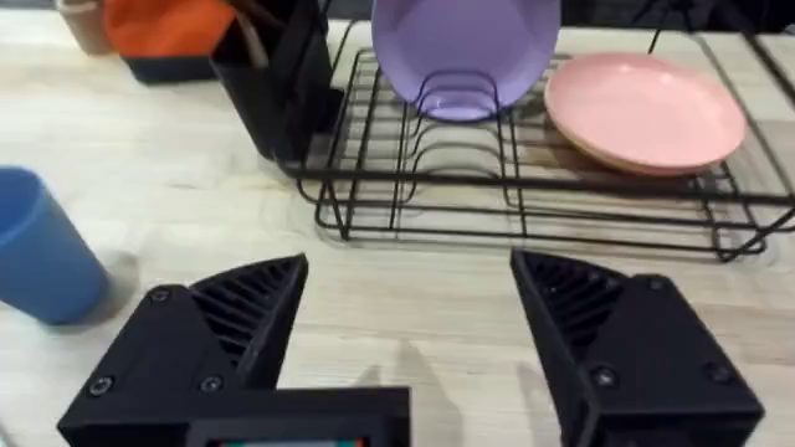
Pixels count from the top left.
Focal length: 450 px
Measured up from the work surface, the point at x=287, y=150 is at 5.1 cm.
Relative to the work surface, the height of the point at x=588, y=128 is 2.5 cm.
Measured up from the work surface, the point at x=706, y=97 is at 4.0 cm.
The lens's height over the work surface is 31.8 cm.
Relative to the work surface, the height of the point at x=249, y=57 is 10.4 cm.
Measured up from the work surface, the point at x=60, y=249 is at 6.9 cm.
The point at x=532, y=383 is 0.0 cm above the work surface.
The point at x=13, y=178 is 9.9 cm above the work surface.
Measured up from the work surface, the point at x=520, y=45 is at 7.1 cm.
